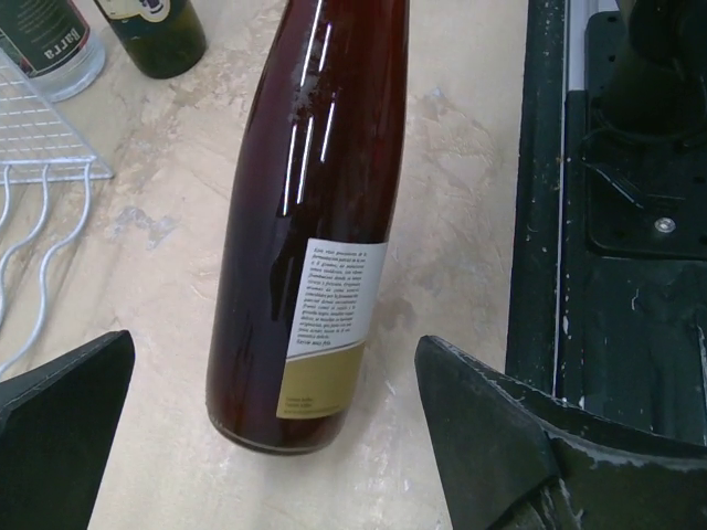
If a conveyor moved the dark bottle @ <155, 24> sideways until it reached the gripper, would it carry the dark bottle @ <155, 24> right or left in the camera image?
Right
To make the wine bottle @ <315, 190>'s bounding box enclose the dark bottle @ <155, 24> as well, do you extend it on the right or left side?
Left
With only the camera's flash as light, would the wine bottle @ <315, 190> receive more flash light than the dark bottle @ <155, 24>?
Yes
By the rule that equal-sized things look smaller with distance, which of two equal-sized objects at these positions would seem largest, the dark bottle @ <155, 24> or the wine bottle @ <315, 190>?
The wine bottle
